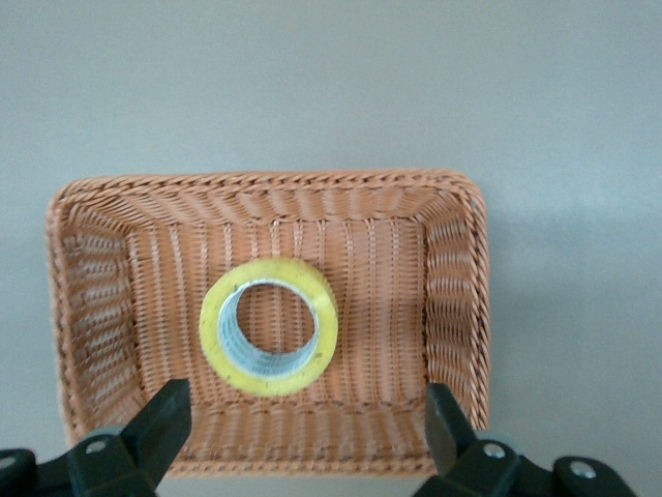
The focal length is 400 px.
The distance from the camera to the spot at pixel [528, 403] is 15 inches.
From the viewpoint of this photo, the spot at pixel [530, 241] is 15 inches away.
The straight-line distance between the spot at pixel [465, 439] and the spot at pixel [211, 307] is 10 inches.
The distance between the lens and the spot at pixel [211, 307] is 13 inches.
